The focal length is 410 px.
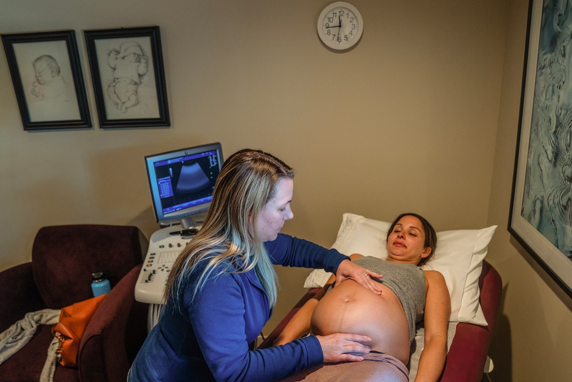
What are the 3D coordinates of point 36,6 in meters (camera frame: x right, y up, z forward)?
(-1.34, 0.99, 2.21)

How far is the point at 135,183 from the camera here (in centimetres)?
244

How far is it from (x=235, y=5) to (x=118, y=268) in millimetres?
1547

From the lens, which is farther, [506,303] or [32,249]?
[32,249]

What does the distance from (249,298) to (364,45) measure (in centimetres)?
147

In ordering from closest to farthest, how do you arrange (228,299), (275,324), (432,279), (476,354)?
(228,299) < (476,354) < (432,279) < (275,324)

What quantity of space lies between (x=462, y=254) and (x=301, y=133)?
1014 mm

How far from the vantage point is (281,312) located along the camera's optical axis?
8.40ft

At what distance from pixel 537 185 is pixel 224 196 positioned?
1187mm

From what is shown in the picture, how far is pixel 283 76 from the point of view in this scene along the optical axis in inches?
86.0

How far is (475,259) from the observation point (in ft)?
5.90

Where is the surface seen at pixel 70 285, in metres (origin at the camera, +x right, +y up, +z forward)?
(-1.19, -0.52, 2.26)

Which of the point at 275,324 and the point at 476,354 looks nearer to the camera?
the point at 476,354

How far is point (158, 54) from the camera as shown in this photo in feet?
7.18

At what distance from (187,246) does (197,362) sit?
1.14 feet

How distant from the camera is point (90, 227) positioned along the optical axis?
2312 mm

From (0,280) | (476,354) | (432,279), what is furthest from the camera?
(0,280)

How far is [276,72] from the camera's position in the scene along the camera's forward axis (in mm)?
2186

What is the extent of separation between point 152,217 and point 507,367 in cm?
203

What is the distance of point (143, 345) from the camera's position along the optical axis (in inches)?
51.9

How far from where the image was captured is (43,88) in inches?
91.0

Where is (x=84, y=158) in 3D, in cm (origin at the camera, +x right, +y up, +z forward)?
(-119, 19, 242)
